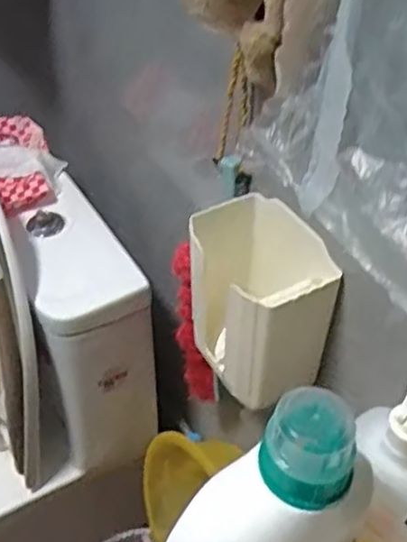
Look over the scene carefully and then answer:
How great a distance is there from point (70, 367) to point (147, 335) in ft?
0.368

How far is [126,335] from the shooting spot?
862 millimetres

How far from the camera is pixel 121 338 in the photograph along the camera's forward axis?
2.825 ft

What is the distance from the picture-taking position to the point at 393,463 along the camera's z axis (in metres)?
0.473

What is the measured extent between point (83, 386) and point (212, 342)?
1.010 ft

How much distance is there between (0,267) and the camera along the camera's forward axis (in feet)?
2.574

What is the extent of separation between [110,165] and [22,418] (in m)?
0.433

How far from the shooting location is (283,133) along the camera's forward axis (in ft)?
0.872

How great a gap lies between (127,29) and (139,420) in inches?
23.65

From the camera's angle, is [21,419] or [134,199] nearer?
[21,419]

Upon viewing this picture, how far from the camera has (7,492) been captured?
3.243ft

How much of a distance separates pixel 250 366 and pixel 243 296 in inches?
3.28

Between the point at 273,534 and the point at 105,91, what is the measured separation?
0.799m

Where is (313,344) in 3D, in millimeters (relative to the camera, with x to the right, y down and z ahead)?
(101, 67, 623)

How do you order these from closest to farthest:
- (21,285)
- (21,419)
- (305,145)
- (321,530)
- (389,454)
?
(305,145) < (321,530) < (389,454) < (21,285) < (21,419)

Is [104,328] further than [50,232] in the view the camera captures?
No

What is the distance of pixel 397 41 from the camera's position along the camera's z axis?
20.7 cm

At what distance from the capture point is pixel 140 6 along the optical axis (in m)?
0.943

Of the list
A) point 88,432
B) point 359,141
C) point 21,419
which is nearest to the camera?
point 359,141

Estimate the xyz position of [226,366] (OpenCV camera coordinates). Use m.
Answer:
(0.022, 0.093, 0.650)

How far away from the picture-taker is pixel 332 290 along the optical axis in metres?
0.572

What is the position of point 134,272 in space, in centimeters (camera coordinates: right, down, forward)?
(-8.9, 0.2, 83.5)
